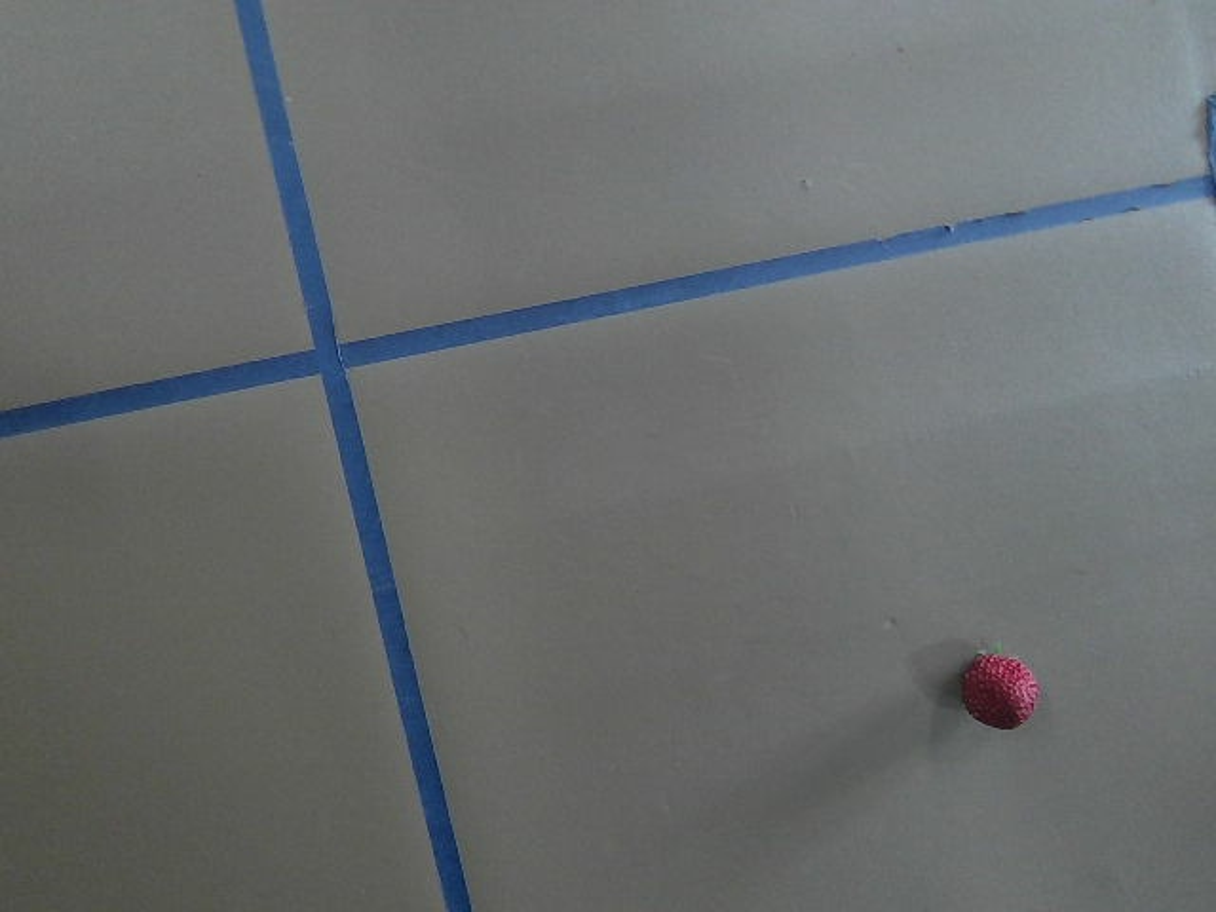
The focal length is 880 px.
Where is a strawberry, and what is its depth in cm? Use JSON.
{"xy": [998, 683], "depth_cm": 36.4}
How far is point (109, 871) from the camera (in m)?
0.34
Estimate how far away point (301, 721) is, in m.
0.35
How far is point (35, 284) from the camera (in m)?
0.33
